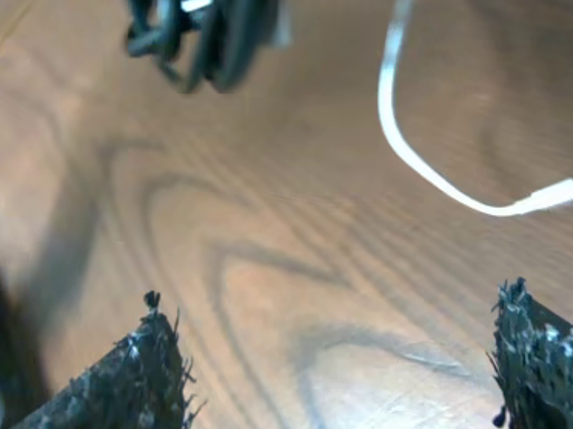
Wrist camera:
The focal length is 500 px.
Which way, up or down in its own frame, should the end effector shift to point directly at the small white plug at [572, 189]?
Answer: down
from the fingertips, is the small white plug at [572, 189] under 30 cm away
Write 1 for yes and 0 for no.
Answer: 1
